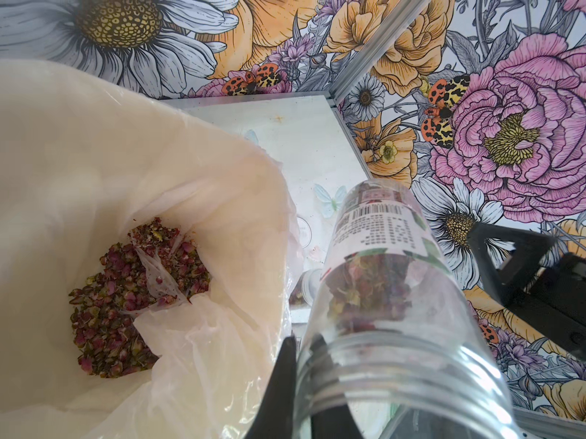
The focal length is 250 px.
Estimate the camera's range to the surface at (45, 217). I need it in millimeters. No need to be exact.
223 millimetres
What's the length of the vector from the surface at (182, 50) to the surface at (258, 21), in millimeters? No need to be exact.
143 millimetres
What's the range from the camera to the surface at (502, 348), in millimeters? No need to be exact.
657 millimetres
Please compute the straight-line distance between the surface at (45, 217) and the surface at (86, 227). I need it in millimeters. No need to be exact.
60 millimetres
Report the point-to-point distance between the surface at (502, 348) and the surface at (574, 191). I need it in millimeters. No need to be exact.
435 millimetres
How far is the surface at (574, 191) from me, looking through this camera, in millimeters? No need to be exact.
457 millimetres
